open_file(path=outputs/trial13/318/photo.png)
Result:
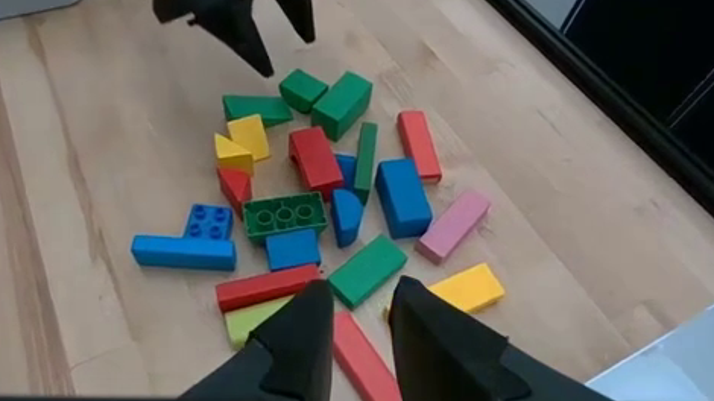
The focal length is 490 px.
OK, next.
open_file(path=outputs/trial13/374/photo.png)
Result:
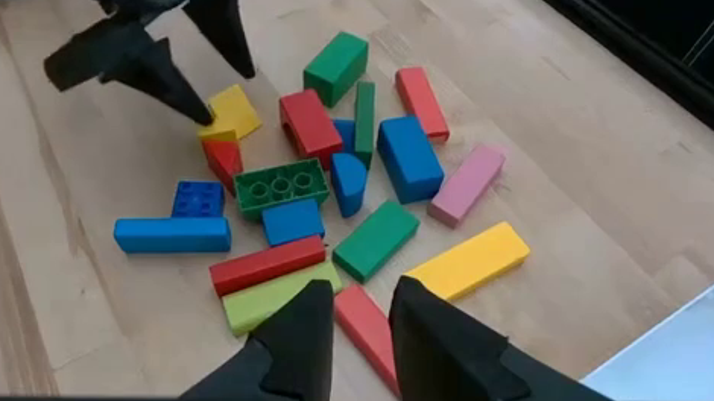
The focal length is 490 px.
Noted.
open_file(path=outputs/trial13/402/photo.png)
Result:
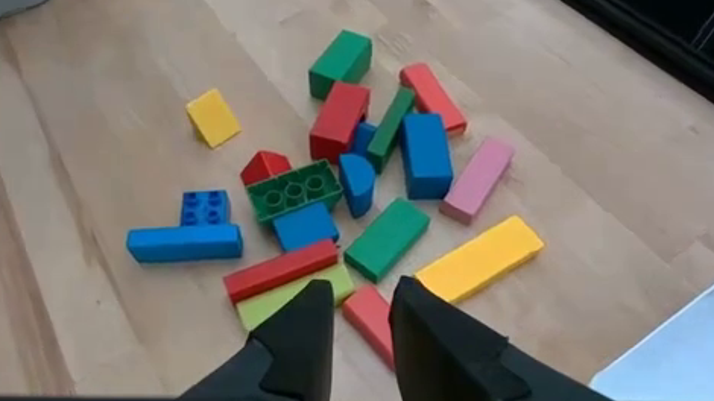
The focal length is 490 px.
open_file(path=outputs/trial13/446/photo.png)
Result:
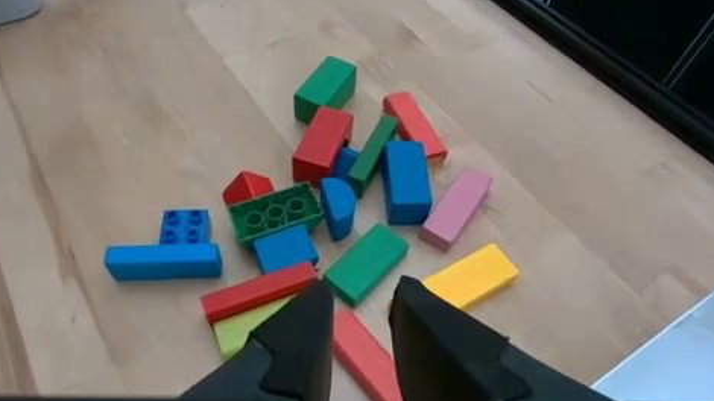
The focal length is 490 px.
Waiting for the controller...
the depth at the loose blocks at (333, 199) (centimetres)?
around 35.3 centimeters
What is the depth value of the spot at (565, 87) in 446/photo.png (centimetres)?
around 48.9 centimeters
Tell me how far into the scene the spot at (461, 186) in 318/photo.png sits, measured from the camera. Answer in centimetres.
around 45.1 centimeters
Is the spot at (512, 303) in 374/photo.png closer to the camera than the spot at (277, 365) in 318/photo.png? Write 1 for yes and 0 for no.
0
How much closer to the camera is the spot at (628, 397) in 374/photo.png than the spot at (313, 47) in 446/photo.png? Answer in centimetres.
18.9 centimeters
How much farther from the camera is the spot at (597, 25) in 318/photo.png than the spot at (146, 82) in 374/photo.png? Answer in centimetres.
132.6 centimeters
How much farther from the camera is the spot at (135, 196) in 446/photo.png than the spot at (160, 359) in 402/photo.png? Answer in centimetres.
7.4 centimeters
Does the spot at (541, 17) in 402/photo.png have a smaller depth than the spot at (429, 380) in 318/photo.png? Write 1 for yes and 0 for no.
0
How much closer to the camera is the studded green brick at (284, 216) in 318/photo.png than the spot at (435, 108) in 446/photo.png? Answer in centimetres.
6.6 centimeters
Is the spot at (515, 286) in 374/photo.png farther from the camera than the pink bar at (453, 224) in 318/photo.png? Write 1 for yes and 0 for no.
0
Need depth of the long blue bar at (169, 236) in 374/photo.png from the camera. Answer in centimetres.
around 32.1 centimeters
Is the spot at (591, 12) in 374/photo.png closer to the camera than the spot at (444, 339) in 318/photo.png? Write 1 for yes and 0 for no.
0
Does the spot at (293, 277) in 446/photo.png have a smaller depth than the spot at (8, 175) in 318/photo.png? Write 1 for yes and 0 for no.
1
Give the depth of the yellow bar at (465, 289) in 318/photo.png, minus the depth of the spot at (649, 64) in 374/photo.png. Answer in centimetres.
-9.1 centimeters
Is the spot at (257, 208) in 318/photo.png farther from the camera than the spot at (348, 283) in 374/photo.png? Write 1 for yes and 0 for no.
1
